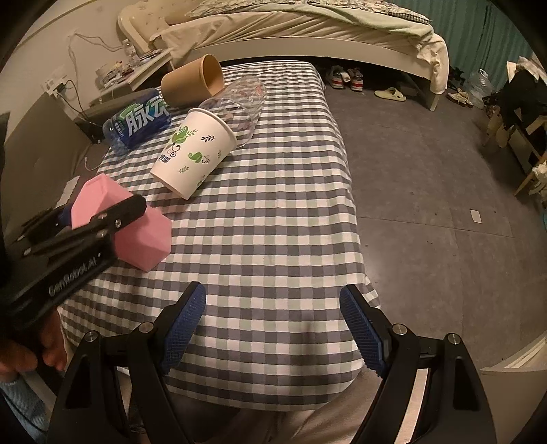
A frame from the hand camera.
**Question:** If I'm looking through this camera, how far away is point (144, 214)? Round it.
**Answer:** 16 cm.

**Question:** Which is the more faraway one, point (306, 330) or point (268, 124)?
**Answer:** Point (268, 124).

**Question:** Between point (261, 387) and point (143, 120), which is further from where the shot was taken?
**Answer:** Point (143, 120).

**Question:** Let me know whether point (163, 207) is farther from the camera than 10 cm.
**Answer:** Yes.

**Question:** Compute the depth of point (180, 104) in camera coordinates. Round it.
**Answer:** 29 cm.

**Question:** What distance separates point (143, 120) from point (261, 387)? Round it.
**Answer:** 37 cm.

**Question:** I'm wondering how far point (144, 214) is from point (306, 330). Round it.
**Answer:** 17 cm.

